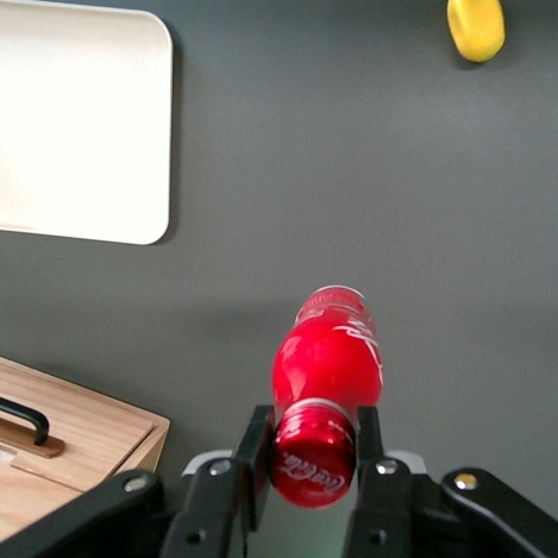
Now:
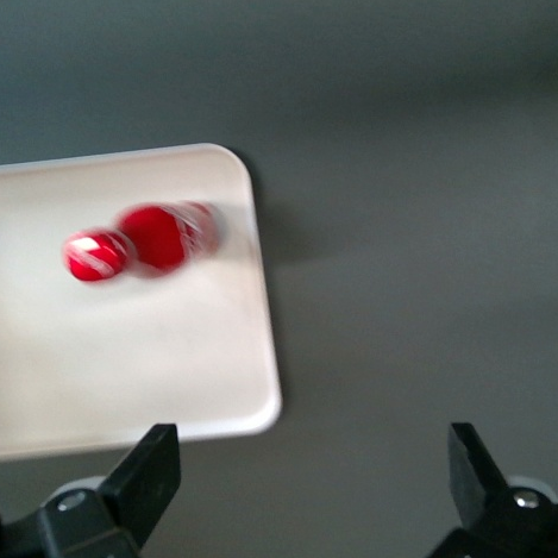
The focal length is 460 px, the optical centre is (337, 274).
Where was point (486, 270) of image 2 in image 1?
[341, 156]
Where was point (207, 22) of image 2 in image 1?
out of view
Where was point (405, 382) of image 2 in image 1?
[265, 230]
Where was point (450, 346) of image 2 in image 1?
[304, 210]
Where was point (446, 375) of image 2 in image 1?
[298, 232]
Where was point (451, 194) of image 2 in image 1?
[324, 90]
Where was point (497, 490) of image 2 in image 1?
on the gripper
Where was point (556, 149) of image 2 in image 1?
[410, 71]
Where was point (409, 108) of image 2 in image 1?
[303, 16]
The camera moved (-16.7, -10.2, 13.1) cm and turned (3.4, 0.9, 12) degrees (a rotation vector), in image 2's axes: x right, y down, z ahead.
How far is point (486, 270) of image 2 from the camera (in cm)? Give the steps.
In image 1: (341, 156)
Lens distortion: small
Without the rotation = (341, 156) rotated by (-3.4, -0.9, -12) degrees = (312, 187)
Disparity in x = 312 − 486 = -174 px
Pixels from centre = 312 − 337 = -25 px
Depth = (focal length × move right − pixels from centre × move ahead) ÷ disparity = (460 × (-16.7) − (-25) × 13.1) ÷ (-174) = (-7682 − (-327.5)) ÷ (-174) = -7354.5 ÷ (-174) = 42.3 cm
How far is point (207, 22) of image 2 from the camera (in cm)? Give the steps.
In image 1: out of view, so can't triangulate
Depth ≈ 38.4 cm
